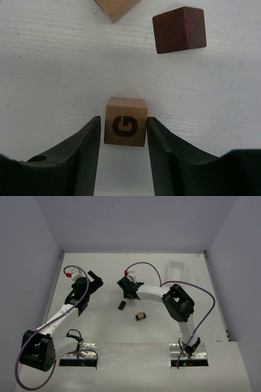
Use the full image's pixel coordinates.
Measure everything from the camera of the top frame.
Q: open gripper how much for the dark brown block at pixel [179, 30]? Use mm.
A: Roughly 37 millimeters
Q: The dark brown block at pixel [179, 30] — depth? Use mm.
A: Roughly 136 millimeters
